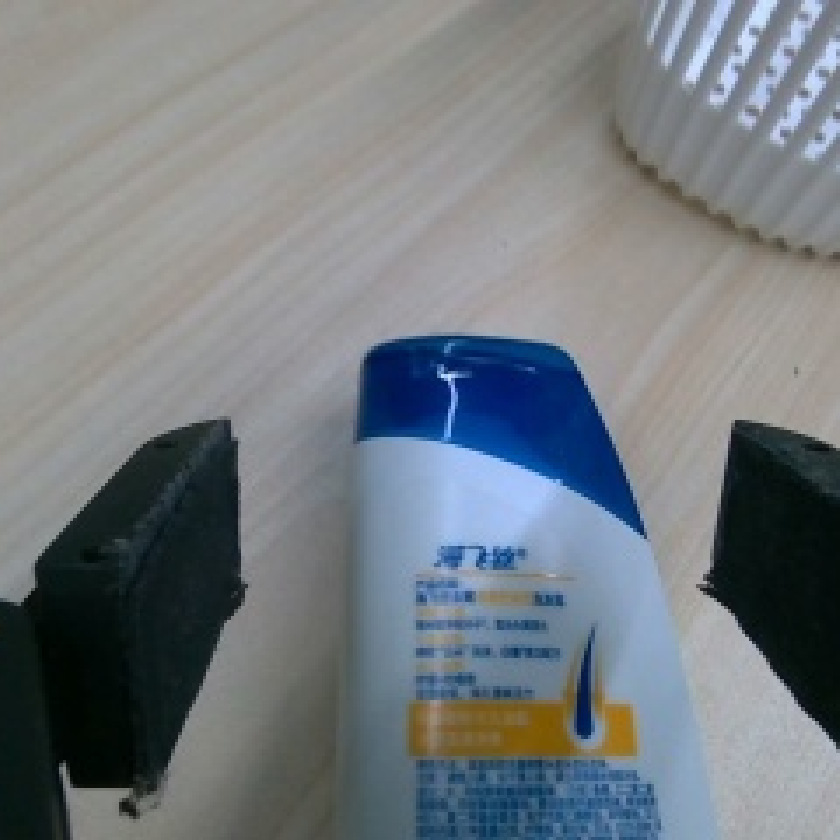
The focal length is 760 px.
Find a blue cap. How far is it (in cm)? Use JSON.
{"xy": [488, 393], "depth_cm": 13.4}
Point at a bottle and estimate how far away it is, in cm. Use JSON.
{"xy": [519, 726], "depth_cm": 11.1}
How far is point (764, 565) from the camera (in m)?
0.091
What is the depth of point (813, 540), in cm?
8.2
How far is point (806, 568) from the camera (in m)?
0.083
